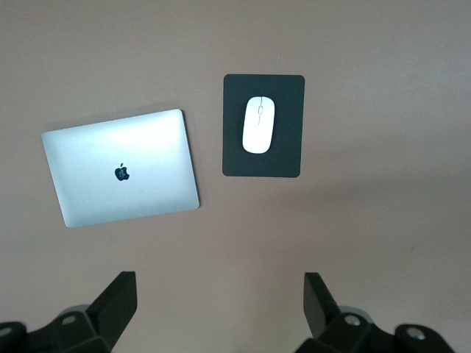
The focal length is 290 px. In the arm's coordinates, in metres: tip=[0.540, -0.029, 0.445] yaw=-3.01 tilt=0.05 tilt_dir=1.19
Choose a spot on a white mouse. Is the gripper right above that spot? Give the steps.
White mouse: at (259, 120)
Spot straight below the gripper: (238, 181)
Gap right in the picture ≈ 0.045 m
Gap up in the picture ≈ 0.124 m
Picture right, in the arm's axes = (cos(yaw), sin(yaw)) = (cos(-3.01), sin(-3.01)) = (-0.991, -0.131)
Picture up, in the arm's axes = (-sin(yaw), cos(yaw)) = (0.131, -0.991)
Move = gap right * picture right + gap up * picture up = 0.045 * (-0.991, -0.131) + 0.124 * (0.131, -0.991) = (-0.028, -0.129) m
Target = tip + move = (0.540, -0.029) + (-0.028, -0.129) = (0.512, -0.158) m
Length of the move = sqrt((-0.028)^2 + (-0.129)^2) = 0.132 m
Lined up (within 0.02 m)? 0.132 >= 0.02, so no
